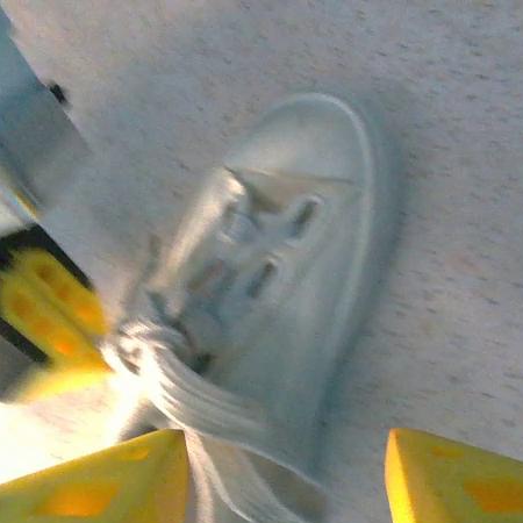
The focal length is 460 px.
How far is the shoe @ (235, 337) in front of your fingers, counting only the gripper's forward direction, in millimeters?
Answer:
76 mm
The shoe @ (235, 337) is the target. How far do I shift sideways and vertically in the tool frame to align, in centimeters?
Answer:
1.8 cm left, then 2.2 cm down
